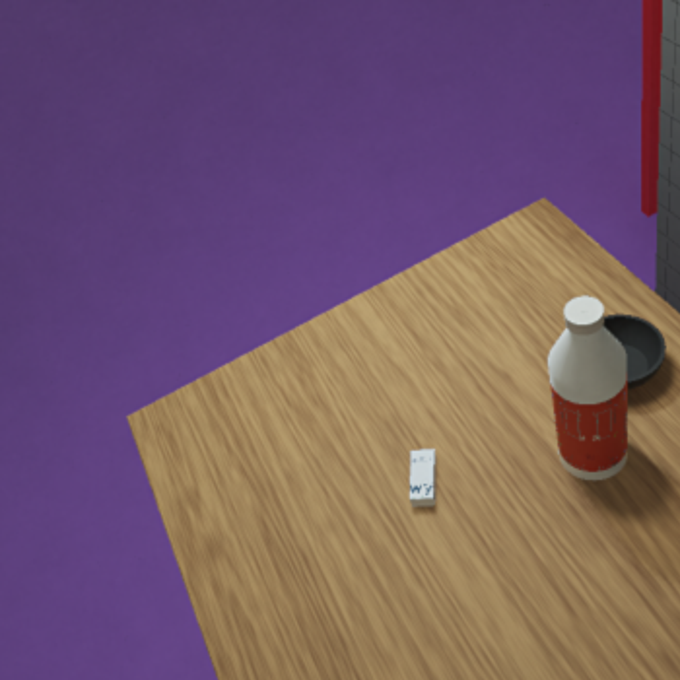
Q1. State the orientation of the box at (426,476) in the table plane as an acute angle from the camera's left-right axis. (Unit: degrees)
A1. 85°.

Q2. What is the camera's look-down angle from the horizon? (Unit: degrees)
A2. 45°.

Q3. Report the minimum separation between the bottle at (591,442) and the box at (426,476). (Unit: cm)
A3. 12.1 centimeters.

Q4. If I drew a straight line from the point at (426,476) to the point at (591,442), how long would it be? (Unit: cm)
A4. 16.6 centimeters.

